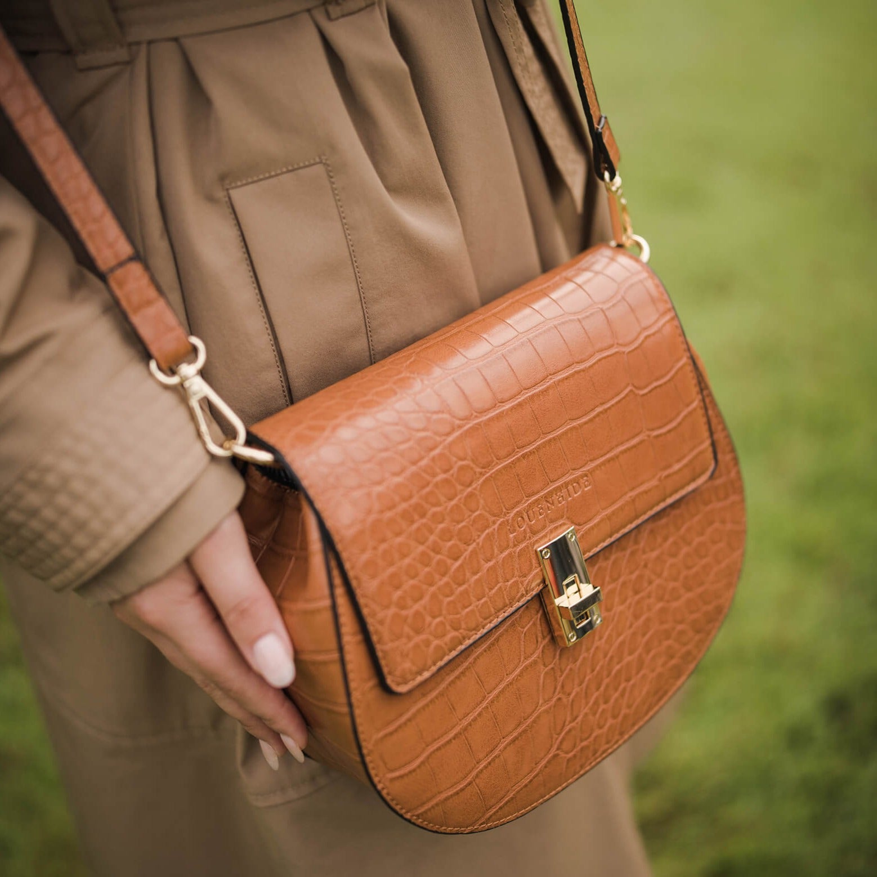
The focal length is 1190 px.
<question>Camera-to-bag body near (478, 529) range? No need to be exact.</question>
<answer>468mm</answer>
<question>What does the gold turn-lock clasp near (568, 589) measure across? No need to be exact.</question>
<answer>23mm</answer>
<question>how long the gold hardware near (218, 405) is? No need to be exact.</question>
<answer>55mm</answer>
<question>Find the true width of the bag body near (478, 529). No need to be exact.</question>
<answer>235mm</answer>
